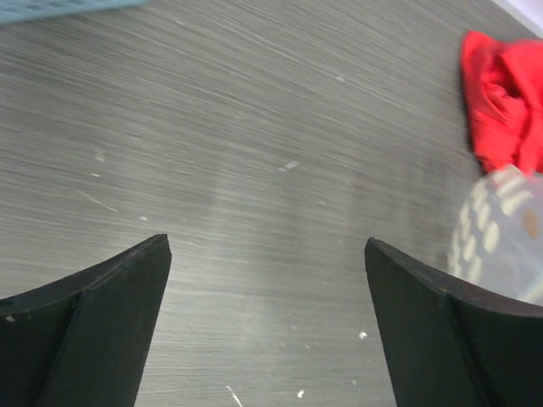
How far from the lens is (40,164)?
27.2cm

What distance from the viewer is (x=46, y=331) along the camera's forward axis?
0.066 m

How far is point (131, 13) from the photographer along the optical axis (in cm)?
29.2

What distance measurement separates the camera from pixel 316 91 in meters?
0.376

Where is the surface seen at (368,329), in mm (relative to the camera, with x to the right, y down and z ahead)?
(126, 162, 432)

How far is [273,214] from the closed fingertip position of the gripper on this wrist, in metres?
0.214

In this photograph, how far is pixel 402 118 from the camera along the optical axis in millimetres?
432

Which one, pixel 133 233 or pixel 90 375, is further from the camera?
pixel 133 233

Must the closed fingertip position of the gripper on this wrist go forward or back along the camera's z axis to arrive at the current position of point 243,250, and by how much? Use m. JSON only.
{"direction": "forward", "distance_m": 0.203}

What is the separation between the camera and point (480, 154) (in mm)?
479

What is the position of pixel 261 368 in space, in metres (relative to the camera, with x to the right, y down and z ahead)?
(-0.011, 0.183, 0.370)

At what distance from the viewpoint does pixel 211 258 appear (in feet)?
1.109

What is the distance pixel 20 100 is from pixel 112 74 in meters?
0.074

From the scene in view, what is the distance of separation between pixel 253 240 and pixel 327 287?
0.115m

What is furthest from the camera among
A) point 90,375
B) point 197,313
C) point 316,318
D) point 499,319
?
point 316,318

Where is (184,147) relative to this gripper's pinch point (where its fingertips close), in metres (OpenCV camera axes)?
(-0.082, -0.073, 0.170)

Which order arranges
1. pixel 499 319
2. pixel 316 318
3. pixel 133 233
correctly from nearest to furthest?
pixel 499 319, pixel 133 233, pixel 316 318

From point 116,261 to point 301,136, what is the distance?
0.293m

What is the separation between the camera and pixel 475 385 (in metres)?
0.071

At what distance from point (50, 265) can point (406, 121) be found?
16.91 inches

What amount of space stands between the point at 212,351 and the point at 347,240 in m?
0.199

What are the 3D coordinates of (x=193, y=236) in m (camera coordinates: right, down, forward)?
(-0.077, 0.031, 0.329)

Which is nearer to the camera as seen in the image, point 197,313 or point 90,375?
point 90,375

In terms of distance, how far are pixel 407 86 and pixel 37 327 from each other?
467 millimetres

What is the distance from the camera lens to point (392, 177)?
0.431 metres

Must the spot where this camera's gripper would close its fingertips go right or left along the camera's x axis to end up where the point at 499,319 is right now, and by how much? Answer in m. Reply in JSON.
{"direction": "right", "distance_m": 0.045}

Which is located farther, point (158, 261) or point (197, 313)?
point (197, 313)
